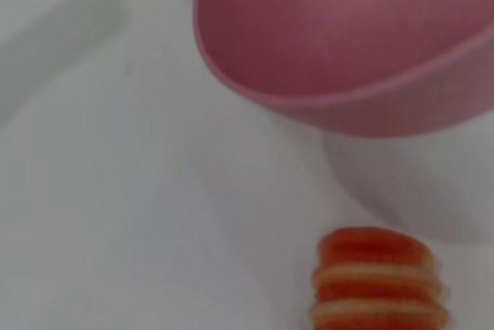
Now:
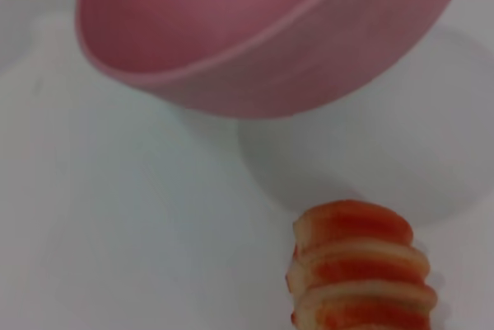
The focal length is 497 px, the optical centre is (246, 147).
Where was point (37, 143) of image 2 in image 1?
[127, 130]
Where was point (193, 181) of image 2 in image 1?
[270, 182]
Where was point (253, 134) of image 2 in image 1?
[330, 142]
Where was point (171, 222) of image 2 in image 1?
[248, 220]
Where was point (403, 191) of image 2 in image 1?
[477, 217]
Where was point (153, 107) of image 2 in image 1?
[235, 104]
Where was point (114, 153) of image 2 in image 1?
[198, 146]
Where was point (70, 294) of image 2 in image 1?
[154, 276]
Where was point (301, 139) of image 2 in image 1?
[378, 152]
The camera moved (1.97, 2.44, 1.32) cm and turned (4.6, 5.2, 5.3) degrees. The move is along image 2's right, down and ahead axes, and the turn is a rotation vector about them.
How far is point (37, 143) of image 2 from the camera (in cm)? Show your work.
Same point in image 1: (127, 130)
Lens distortion: small
With the camera's turn undone = (127, 130) rotated by (-4.6, -5.2, -5.3) degrees = (79, 183)
Parallax in x = 79 - 37 = 42 px
Pixels from centre = 79 - 246 = -167 px
Depth = (focal length * move right - pixels from centre * move ahead) / parallax = (497 * 1.97 - (-167) * 1.32) / 42 = (979.09 - (-220.44)) / 42 = 1199.53 / 42 = 28.6 cm
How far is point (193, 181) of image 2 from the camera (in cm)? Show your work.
Same point in image 1: (270, 182)
Lens distortion: small
With the camera's turn undone = (270, 182) rotated by (-4.6, -5.2, -5.3) degrees = (230, 222)
Parallax in y = 222 - 181 = 41 px
Pixels from centre = 222 - 147 = 75 px
Depth = (focal length * move down - pixels from centre * move ahead) / parallax = (497 * 2.44 - 75 * 1.32) / 41 = (1212.68 - 99) / 41 = 1113.68 / 41 = 27.2 cm
